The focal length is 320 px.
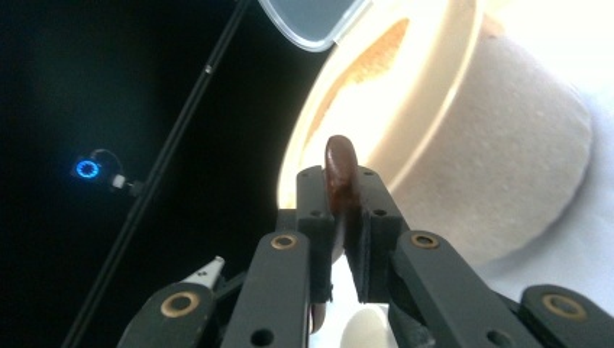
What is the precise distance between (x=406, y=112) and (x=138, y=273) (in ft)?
3.933

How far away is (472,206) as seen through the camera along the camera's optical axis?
17.2cm

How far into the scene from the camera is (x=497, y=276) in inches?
8.81

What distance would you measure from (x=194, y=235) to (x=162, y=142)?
0.365m

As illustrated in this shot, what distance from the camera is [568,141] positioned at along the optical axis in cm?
17.5

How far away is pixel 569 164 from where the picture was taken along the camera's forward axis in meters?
0.177

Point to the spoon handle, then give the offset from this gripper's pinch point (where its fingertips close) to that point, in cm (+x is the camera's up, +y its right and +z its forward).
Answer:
(341, 179), offset (0.5, 0.1, -2.6)

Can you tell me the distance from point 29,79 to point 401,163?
4.376 feet

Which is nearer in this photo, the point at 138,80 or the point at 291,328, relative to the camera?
the point at 291,328

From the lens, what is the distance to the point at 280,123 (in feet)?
4.468

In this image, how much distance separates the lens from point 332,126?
27.4 centimetres

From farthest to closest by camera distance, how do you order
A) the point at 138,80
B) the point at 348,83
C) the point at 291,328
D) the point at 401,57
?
the point at 138,80 > the point at 348,83 > the point at 401,57 > the point at 291,328

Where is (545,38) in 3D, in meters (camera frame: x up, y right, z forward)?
(0.118, 0.208, 0.272)

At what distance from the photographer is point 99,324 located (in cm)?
103.0

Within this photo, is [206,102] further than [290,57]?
No

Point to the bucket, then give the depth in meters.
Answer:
[464,145], 0.156 meters

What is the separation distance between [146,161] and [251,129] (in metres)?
0.412

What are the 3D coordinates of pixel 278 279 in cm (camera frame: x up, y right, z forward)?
(-2.0, -0.5, 6.0)

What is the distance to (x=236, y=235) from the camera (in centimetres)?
123.8
